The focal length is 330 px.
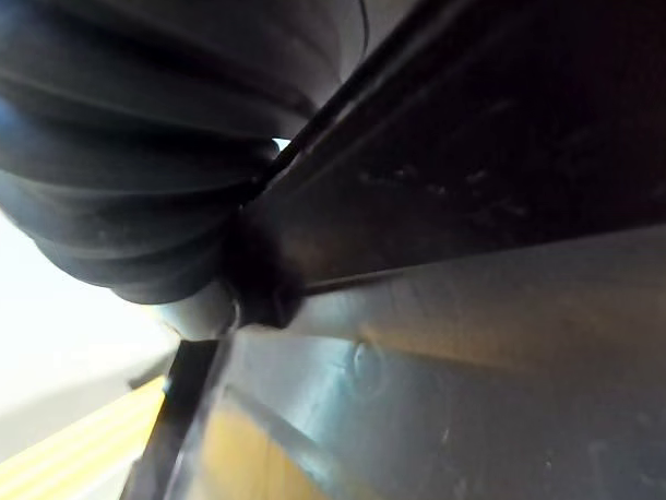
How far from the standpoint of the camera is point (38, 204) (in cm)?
6.0

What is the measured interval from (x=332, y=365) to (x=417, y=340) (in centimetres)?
2.4

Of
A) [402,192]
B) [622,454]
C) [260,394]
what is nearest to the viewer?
[622,454]

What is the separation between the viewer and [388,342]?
0.232ft

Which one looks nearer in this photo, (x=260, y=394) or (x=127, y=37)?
(x=127, y=37)

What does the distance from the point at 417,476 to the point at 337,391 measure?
0.02m

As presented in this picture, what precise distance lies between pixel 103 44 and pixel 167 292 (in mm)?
43

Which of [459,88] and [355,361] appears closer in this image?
[459,88]

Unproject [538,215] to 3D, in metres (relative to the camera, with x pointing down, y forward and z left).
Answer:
(-0.005, 0.053, -0.032)

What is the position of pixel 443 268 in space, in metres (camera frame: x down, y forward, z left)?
(0.004, 0.064, -0.021)

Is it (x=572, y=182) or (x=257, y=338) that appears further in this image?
(x=257, y=338)

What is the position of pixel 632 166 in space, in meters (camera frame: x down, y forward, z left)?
(-0.011, 0.044, -0.039)

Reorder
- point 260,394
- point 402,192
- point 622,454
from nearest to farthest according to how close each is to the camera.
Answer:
point 622,454 < point 402,192 < point 260,394

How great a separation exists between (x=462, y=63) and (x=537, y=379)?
4.8 cm

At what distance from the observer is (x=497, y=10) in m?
0.04

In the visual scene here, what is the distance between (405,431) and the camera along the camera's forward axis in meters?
0.06

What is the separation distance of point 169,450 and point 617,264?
0.14 metres

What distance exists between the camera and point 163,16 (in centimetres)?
5.0

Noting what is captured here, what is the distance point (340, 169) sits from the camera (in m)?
0.07

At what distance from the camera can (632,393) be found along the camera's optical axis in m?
0.04

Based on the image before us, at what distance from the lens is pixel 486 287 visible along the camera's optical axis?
0.192ft

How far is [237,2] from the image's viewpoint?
0.176 ft
